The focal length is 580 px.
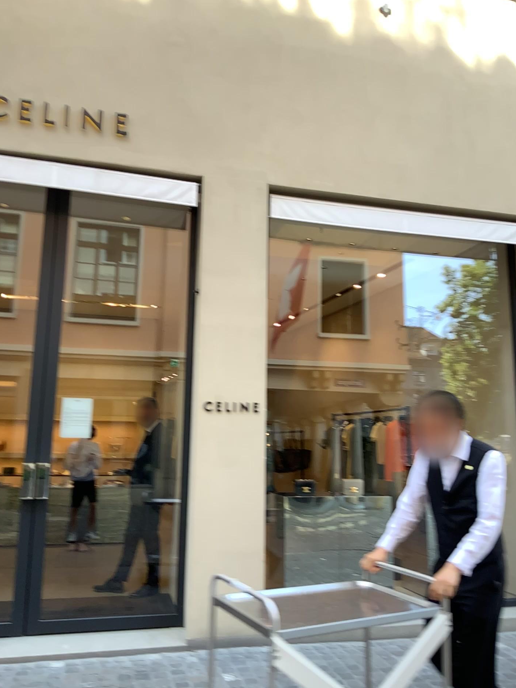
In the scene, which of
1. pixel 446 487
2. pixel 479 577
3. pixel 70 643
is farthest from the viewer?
pixel 70 643

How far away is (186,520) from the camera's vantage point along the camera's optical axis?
4265mm

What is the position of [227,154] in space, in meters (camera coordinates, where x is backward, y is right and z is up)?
(-4.91, -0.26, 1.59)

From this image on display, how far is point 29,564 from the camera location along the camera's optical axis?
4.13 metres

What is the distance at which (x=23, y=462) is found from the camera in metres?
4.25

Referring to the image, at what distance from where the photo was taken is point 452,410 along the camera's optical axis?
274 cm

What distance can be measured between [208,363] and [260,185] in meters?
1.57

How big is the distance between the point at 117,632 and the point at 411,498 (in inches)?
98.1

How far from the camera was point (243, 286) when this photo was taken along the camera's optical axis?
4.64 m

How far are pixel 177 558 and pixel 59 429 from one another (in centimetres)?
130

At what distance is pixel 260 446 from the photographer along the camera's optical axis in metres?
4.49

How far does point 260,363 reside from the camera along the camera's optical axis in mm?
4582

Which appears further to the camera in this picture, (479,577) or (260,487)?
(260,487)

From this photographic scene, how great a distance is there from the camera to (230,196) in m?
4.76

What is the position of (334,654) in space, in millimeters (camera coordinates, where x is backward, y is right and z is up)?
(-3931, 513, -2087)

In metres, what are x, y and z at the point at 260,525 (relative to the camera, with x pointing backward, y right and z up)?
(-4.39, 0.02, -1.36)

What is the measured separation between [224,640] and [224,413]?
159 cm

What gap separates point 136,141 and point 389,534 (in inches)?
140

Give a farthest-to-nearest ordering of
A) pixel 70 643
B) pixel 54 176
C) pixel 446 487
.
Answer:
pixel 54 176
pixel 70 643
pixel 446 487

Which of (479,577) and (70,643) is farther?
(70,643)

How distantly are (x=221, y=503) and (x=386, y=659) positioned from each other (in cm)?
151

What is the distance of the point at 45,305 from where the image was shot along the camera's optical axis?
14.8 ft

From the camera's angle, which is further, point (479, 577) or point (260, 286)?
point (260, 286)
